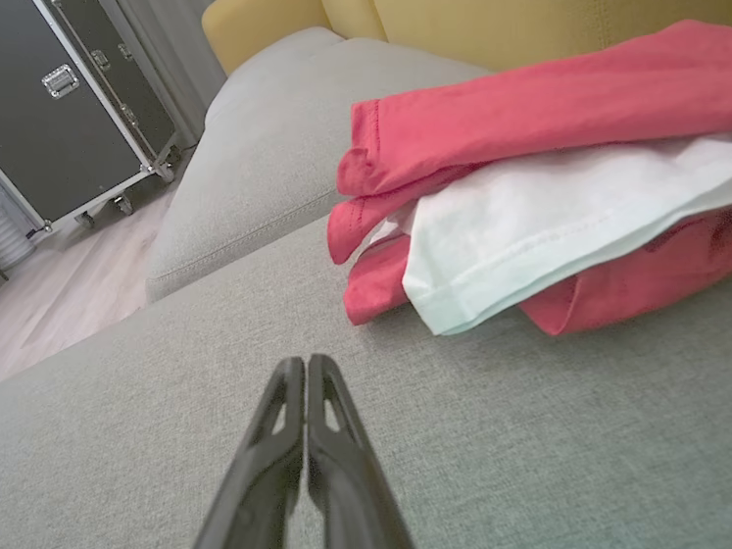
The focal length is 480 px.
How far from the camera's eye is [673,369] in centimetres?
17.2

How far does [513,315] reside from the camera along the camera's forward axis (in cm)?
21.5

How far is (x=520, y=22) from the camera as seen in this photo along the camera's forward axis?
2.040 feet

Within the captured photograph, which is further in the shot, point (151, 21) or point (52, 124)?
point (151, 21)

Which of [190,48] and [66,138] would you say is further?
[190,48]

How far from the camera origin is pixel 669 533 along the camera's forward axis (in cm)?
13.2

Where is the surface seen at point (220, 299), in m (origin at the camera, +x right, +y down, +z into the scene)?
(-0.106, 0.018, 0.344)

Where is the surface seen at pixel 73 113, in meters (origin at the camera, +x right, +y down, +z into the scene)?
(-1.424, -0.793, 2.273)

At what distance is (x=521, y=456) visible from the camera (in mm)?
162

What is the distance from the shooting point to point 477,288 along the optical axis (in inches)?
7.46

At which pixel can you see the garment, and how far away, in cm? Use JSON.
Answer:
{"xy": [604, 176], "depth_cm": 19.1}

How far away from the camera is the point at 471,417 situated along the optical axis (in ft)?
0.591

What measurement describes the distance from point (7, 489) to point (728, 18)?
704 mm

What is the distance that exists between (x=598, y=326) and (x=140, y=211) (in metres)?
2.657

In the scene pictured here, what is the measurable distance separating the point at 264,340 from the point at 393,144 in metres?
0.125

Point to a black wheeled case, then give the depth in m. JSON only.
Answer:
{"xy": [35, 78], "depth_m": 2.173}

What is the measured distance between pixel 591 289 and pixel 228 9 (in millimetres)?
2762

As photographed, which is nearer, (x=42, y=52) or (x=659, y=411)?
(x=659, y=411)

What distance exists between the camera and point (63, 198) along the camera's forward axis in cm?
243.2
